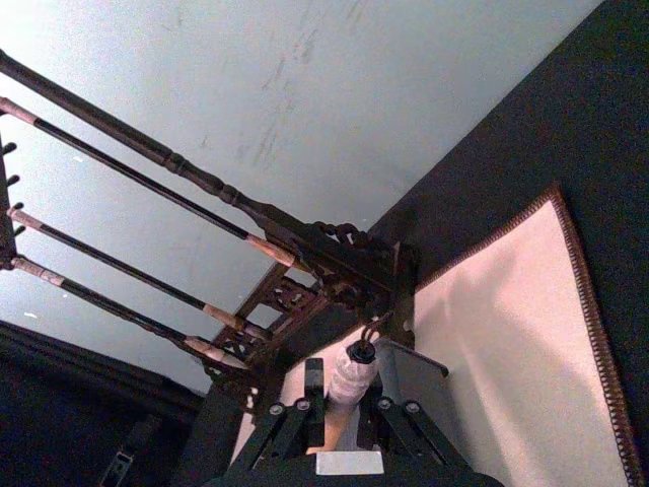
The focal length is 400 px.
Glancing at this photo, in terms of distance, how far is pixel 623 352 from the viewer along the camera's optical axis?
15.6 centimetres

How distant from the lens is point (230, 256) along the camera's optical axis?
603 mm

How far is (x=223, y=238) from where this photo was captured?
1.890 ft

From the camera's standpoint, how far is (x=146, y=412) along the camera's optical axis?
39.64 inches

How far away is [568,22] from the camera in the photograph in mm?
295

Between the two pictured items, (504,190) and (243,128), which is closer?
(504,190)

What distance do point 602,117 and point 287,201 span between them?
0.34m

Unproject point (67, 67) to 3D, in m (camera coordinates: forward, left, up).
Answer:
(0.419, 0.270, 0.187)

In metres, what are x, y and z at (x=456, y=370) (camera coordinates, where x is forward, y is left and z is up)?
(0.231, -0.078, -0.074)

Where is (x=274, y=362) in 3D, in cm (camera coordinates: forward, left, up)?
(49.9, 6.0, -14.9)

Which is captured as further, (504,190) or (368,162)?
(368,162)

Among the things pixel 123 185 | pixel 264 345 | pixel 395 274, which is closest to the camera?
pixel 395 274

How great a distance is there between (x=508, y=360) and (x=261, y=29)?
32.5 centimetres

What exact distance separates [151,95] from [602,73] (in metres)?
0.40

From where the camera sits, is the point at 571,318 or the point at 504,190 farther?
the point at 504,190

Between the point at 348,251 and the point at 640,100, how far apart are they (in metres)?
0.19

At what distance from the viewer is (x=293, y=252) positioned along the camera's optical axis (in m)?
0.29

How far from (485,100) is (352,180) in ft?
0.52

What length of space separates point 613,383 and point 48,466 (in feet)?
3.65

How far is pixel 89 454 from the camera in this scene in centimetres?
91.8

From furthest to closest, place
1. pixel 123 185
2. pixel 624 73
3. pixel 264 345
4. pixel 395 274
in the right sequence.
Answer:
pixel 123 185
pixel 264 345
pixel 395 274
pixel 624 73

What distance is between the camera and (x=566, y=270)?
194 mm

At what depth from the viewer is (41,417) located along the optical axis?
912mm
